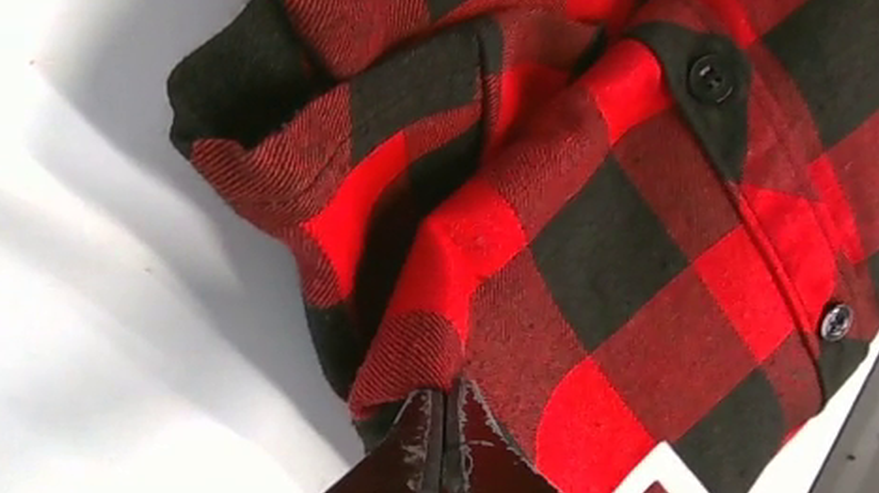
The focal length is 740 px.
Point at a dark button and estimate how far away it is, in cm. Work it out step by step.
Location: (712, 74)
Edge pixels: (711, 55), (711, 102)
Size in pixels = 102 - 55 = 47 px
Real size ≈ 1.2 cm
Distance from the camera = focal length · real size / size in pixels = 740 · 1.2 / 47 = 18.9 cm
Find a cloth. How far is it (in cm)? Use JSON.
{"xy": [603, 136], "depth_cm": 18.5}
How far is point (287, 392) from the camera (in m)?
0.179
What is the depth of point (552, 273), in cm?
18.0
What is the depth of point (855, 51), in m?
0.206
